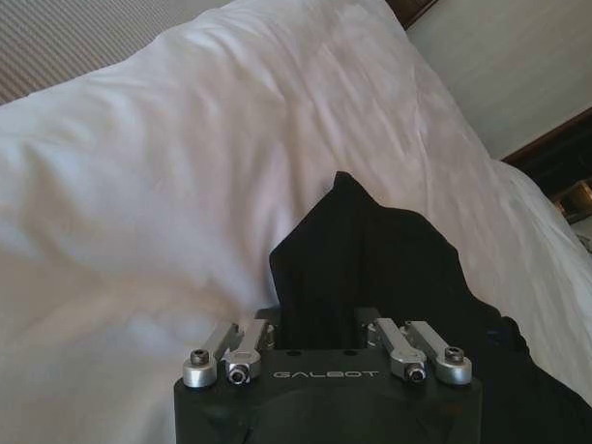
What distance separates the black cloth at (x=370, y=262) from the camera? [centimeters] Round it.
30
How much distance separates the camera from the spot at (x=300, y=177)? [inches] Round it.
11
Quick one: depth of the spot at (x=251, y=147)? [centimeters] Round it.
26
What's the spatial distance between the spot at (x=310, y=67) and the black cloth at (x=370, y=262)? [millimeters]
254
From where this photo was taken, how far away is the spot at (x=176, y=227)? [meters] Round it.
0.19
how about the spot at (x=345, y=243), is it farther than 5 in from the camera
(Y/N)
Y
